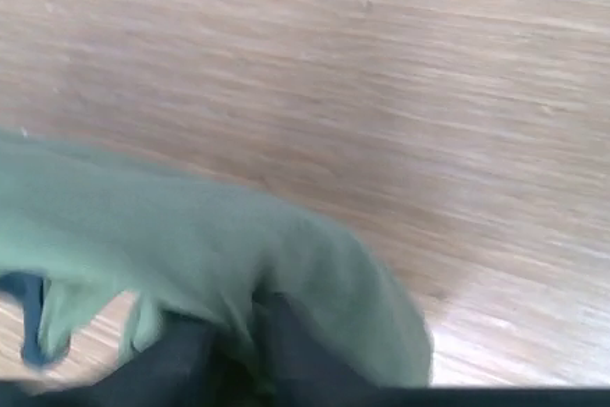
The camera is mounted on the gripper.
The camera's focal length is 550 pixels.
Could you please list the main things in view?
Green fabric, a wood-grain surface, a dark blue piece and dark shapes at the bottom edge.

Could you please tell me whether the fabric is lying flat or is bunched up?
The fabric is bunched up, with visible folds.

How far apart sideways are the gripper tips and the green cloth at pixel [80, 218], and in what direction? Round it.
left by 0.04 m

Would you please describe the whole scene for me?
A muted green piece of fabric lies bunched over a light brown surface with a wood-like grain. Dark, blurry shapes appear along the bottom edge, and a small dark blue piece is visible at the left. The picture is somewhat blurred, with a bright patch of light on the surface at the lower right.

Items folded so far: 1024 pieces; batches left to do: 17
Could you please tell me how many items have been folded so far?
1024 pieces.

